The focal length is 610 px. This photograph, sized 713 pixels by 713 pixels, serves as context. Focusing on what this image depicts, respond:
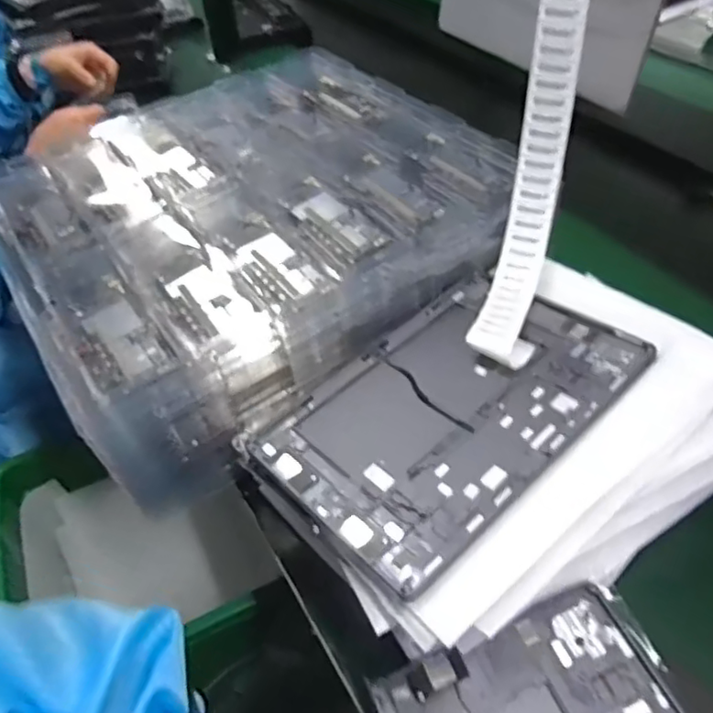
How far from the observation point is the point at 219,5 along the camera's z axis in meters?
1.076

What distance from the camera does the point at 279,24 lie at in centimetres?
124.8

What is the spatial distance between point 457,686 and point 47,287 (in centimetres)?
43.3

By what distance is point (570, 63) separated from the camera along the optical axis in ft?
1.435

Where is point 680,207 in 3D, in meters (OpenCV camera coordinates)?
(0.435, -0.200, 0.818)

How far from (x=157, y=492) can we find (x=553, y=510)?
11.70 inches

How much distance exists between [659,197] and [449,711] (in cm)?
73.3

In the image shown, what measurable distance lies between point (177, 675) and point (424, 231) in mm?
358

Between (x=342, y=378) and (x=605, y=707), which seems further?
(x=342, y=378)

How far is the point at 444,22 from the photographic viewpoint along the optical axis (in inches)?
40.71

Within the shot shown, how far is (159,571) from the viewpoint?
0.820 meters

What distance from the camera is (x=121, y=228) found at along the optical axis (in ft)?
1.773

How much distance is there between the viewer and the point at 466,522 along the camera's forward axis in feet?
1.188

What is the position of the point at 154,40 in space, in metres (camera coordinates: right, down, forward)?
(-0.351, -0.548, 1.057)

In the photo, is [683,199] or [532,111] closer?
[532,111]

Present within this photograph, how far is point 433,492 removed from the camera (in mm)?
381

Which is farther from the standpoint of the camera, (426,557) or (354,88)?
(354,88)

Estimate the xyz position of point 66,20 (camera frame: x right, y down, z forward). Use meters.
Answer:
(-0.480, -0.556, 1.008)

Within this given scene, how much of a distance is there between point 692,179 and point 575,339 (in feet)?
1.658

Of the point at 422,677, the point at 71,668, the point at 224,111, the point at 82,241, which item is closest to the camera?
the point at 71,668

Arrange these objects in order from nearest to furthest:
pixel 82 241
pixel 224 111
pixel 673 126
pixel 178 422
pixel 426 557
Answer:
pixel 426 557 → pixel 178 422 → pixel 82 241 → pixel 224 111 → pixel 673 126

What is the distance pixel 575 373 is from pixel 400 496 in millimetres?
156

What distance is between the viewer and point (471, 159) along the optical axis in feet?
1.921
